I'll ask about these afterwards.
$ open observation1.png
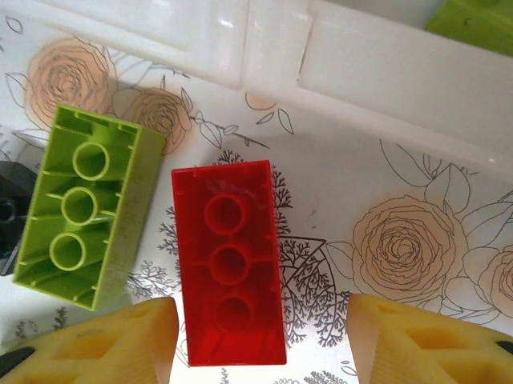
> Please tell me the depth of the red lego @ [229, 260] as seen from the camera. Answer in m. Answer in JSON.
{"result_m": 0.104}
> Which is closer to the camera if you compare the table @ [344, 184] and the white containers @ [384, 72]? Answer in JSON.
{"result": "white containers"}
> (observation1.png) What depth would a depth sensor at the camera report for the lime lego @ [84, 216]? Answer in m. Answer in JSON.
{"result_m": 0.109}
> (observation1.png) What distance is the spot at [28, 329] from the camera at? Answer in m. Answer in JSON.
{"result_m": 0.131}
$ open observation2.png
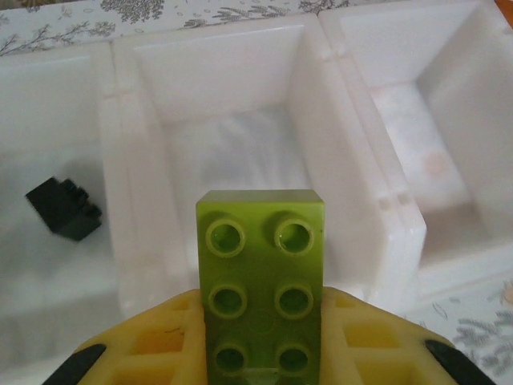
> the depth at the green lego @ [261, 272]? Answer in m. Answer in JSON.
{"result_m": 0.078}
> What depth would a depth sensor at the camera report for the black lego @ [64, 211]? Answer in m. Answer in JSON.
{"result_m": 0.185}
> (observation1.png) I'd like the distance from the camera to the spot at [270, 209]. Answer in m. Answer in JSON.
{"result_m": 0.099}
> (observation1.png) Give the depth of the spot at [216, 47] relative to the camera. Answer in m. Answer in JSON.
{"result_m": 0.083}
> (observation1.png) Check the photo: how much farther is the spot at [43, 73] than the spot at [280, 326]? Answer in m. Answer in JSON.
{"result_m": 0.028}
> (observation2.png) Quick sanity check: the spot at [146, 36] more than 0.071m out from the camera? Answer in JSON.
{"result": true}
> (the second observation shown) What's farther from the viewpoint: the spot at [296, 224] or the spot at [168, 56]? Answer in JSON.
{"result": "spot at [168, 56]"}
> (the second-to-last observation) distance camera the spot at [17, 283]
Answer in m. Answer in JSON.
{"result_m": 0.105}
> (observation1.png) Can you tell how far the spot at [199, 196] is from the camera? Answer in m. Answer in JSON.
{"result_m": 0.102}
